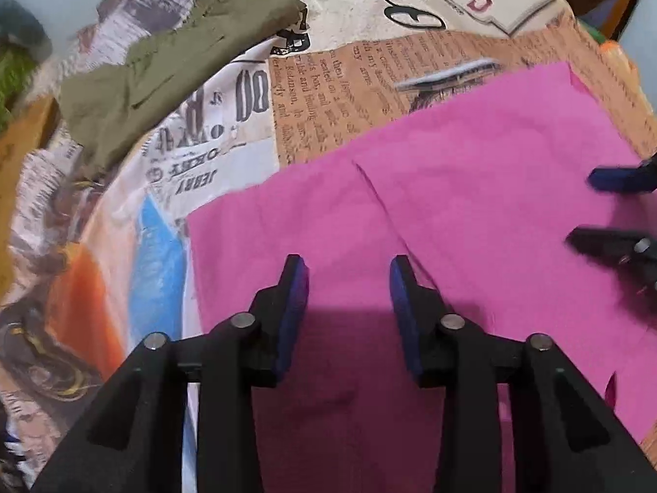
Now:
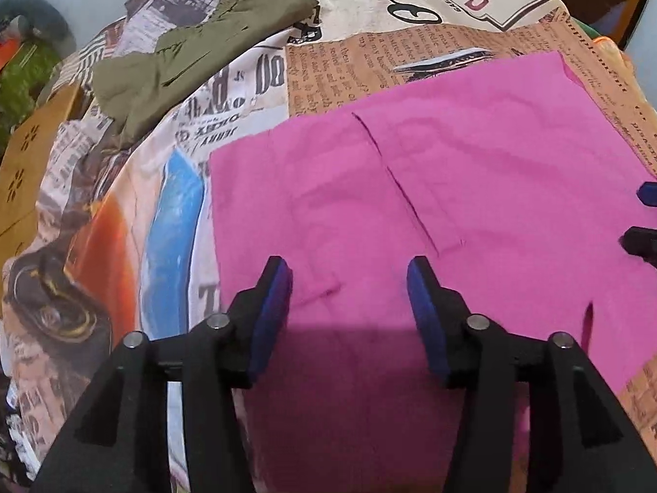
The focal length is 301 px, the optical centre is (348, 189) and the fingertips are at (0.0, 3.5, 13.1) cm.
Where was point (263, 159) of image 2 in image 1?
[251, 220]
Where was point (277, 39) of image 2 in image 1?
[259, 51]
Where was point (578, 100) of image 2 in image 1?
[592, 119]
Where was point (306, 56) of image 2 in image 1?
[292, 70]
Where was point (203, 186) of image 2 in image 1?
[183, 255]
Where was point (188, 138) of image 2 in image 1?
[162, 178]
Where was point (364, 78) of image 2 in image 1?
[361, 98]
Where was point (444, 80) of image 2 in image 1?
[453, 105]
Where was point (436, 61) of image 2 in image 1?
[442, 76]
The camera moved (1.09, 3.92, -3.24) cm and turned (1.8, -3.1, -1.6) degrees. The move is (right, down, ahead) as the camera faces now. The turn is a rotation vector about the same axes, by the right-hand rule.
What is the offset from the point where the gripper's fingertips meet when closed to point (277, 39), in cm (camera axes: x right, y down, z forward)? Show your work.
Match in image 1: (259, 51)
Lens distortion: too large to triangulate
Depth ~ 28.1 cm
Right of the camera ~ -7.4 cm
Down from the camera ~ -15.6 cm
From the fingertips = (right, down, depth) - fingertips = (-7.4, -15.6, 28.1) - (0.0, 3.5, 13.1) = (-7.4, -19.1, 15.0) cm
Between the fingers? no
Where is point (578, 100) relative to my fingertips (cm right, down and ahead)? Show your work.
Match in image 1: (592, 119)
Lens distortion: too large to triangulate
Depth ~ 20.7 cm
Right of the camera ~ 21.1 cm
Down from the camera ~ -8.1 cm
From the fingertips = (right, down, depth) - fingertips = (21.1, -8.1, 20.7) - (0.0, 3.5, 13.1) = (21.1, -11.6, 7.6) cm
Between the fingers? no
